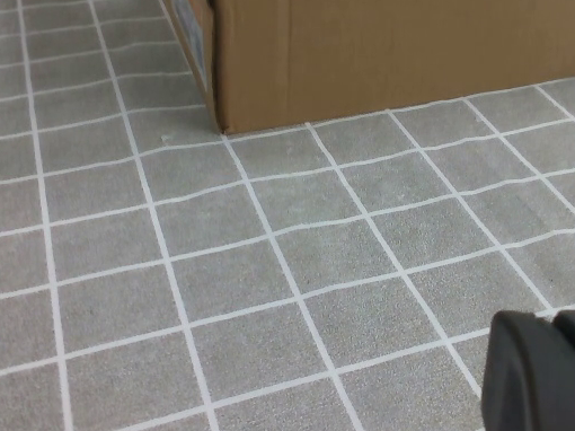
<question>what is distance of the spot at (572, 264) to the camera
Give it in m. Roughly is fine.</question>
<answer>0.31 metres</answer>
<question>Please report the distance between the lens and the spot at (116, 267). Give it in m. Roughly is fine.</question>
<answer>0.30 metres</answer>
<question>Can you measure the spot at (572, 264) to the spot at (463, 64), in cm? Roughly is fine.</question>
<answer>14 centimetres</answer>
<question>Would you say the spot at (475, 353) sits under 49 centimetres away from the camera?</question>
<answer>Yes</answer>
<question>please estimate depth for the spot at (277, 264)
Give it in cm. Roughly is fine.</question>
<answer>31 centimetres</answer>
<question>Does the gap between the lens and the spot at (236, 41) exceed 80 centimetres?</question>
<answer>No</answer>
